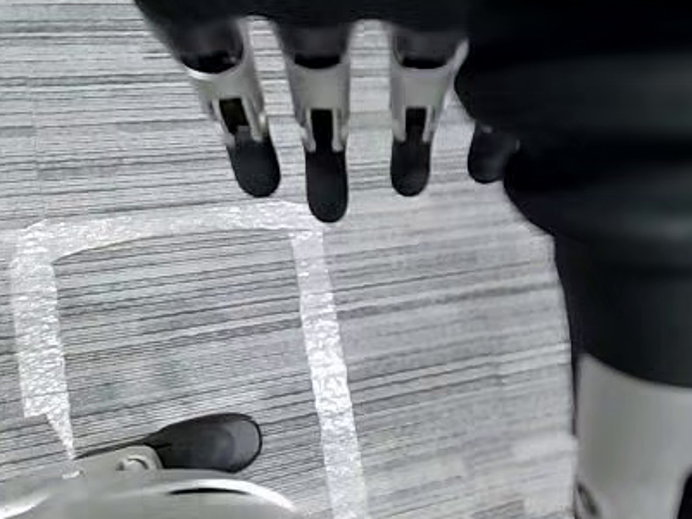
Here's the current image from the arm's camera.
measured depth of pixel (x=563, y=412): 62 centimetres
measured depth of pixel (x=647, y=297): 5 centimetres
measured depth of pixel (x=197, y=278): 58 centimetres
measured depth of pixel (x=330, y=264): 61 centimetres
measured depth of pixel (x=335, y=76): 14 centimetres
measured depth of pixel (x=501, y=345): 63 centimetres
